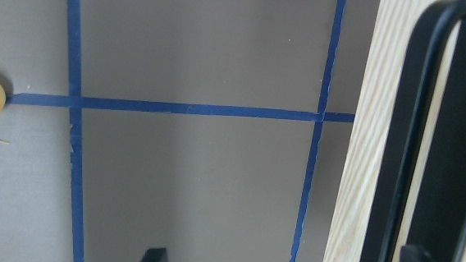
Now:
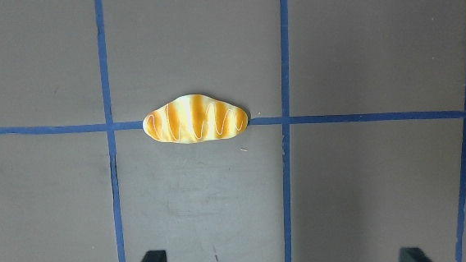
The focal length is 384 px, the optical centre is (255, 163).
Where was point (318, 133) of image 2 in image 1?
[127, 125]
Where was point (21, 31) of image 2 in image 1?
out of view
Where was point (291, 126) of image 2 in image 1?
[84, 111]
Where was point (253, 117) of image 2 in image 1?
[17, 91]
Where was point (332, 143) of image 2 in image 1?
[147, 140]
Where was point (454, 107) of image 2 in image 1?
[307, 106]
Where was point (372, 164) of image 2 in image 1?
[201, 171]
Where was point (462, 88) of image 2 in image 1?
[317, 84]
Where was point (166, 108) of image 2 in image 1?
out of view
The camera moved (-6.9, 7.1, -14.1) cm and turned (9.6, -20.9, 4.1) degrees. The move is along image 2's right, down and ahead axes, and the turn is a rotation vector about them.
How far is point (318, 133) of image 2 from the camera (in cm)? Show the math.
In image 1: (127, 125)
Lens distortion: small
With the camera's turn undone = (127, 125) rotated by (-9.6, 20.9, -4.1) degrees = (272, 194)
Disparity in y = 194 - 133 = 61 px
Pixels from centre = 194 - 163 = 31 px
Depth = (focal length × move down - pixels from centre × move ahead) / disparity = (384 × 7.1 - 31 × (-14.1)) / 61 = (2726.4 - (-437.1)) / 61 = 3163.5 / 61 = 51.9 cm
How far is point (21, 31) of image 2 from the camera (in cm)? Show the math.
In image 1: out of view, so can't triangulate
Depth ≈ 50.6 cm
